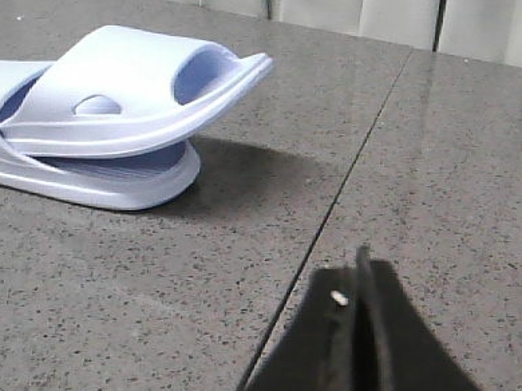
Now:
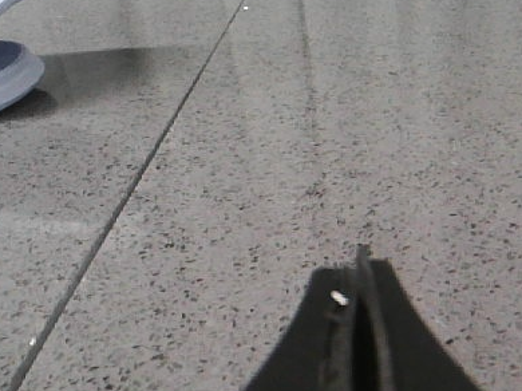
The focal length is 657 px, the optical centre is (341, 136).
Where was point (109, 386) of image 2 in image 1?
out of view
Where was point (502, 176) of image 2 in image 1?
out of view
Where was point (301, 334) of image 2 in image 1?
on the gripper
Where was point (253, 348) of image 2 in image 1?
out of view
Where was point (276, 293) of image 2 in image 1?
out of view
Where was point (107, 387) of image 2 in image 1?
out of view
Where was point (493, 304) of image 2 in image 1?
out of view
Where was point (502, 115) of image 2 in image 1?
out of view
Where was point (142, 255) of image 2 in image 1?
out of view
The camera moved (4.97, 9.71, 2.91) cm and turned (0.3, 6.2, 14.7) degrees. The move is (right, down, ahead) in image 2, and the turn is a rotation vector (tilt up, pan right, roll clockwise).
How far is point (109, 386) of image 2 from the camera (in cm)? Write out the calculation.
Match in image 1: out of view, so can't triangulate
Depth by eye ~ 20.5 cm
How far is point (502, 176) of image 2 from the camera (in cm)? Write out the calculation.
Match in image 1: out of view, so can't triangulate
Depth by eye ~ 28.9 cm
